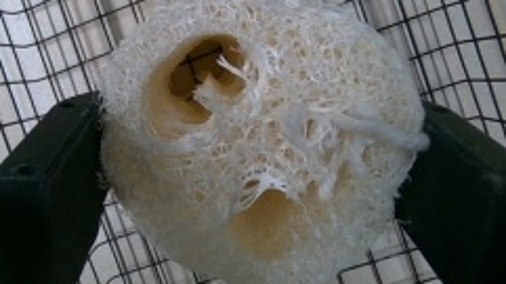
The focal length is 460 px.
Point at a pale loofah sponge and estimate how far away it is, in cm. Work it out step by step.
Pixel: (265, 137)
Opposite edges: (191, 265), (314, 3)
Apparent span = √((314 − 191)² + (265 − 3)²) = 289 px
Real span ≈ 5.0 cm
Depth = focal length × real span ÷ apparent span = 460 × 5.0 ÷ 289 = 8.0 cm
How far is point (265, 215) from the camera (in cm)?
7.8
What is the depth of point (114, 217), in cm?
17.4
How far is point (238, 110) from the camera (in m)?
0.073
